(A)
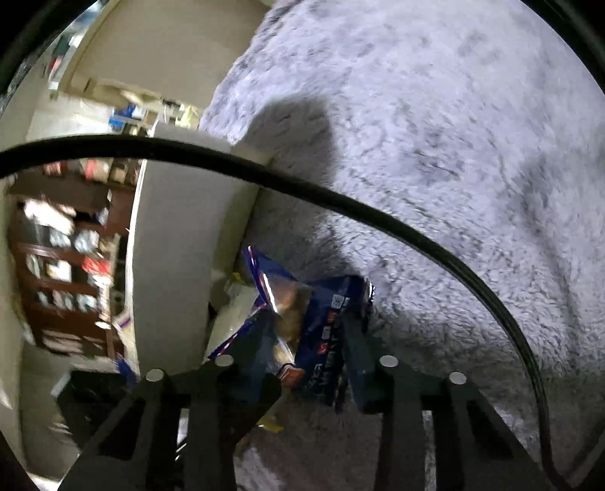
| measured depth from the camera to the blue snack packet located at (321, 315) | 10.8 cm |
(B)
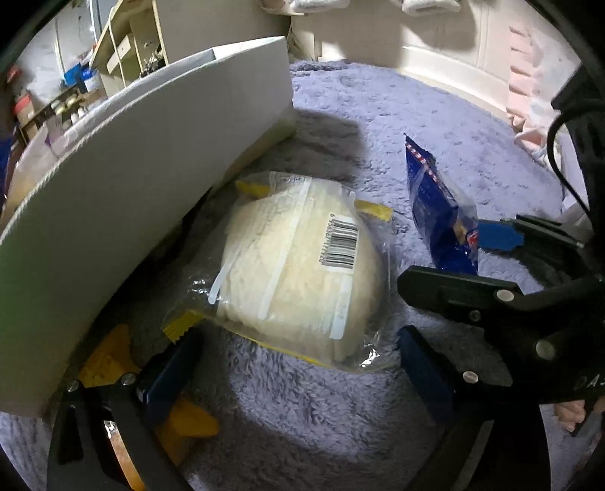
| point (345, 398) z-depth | 8.8 cm |
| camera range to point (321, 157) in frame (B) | 18.0 cm |
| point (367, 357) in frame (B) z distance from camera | 9.6 cm |
